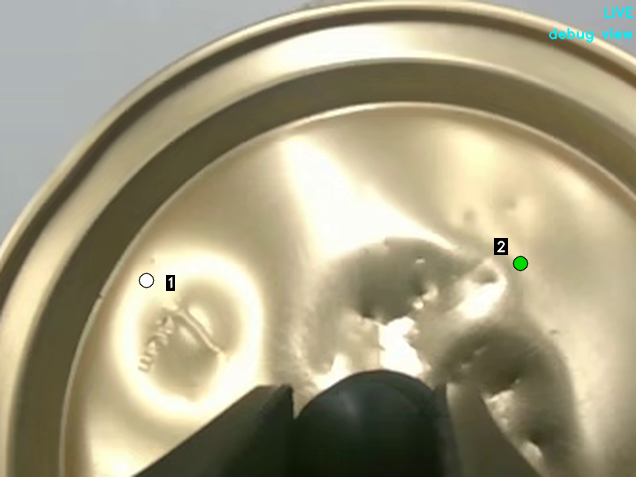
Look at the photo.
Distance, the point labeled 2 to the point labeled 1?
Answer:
The Euclidean distance from the point labeled 2 to the point labeled 1 measures 74 mm.
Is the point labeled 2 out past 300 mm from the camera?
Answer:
no
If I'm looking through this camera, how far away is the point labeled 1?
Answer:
The distance from the camera to the point labeled 1 is 156 mm.
